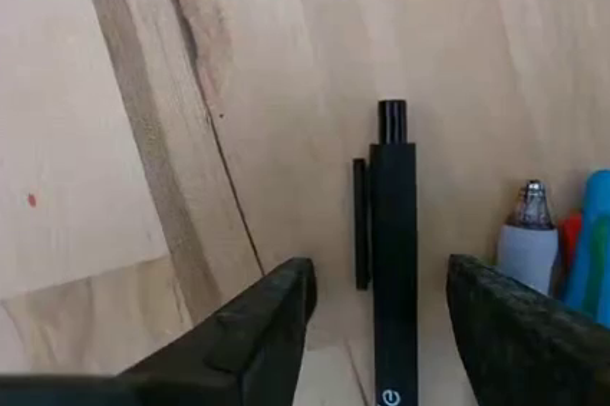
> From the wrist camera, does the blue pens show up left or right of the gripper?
right
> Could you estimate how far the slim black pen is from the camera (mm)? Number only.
89
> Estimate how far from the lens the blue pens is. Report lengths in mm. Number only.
87
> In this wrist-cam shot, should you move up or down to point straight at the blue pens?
up
